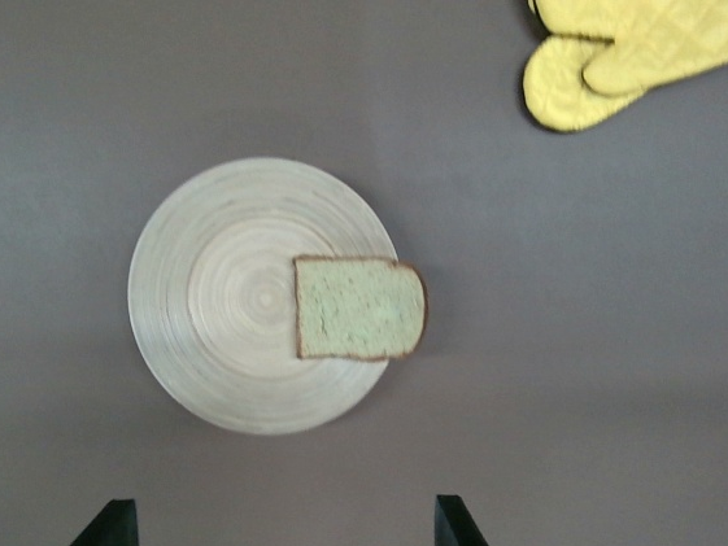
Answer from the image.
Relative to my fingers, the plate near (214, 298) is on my left.
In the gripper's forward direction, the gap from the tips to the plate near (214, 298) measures 16.5 inches.
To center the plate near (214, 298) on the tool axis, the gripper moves 4.4 inches left and 1.8 inches up.
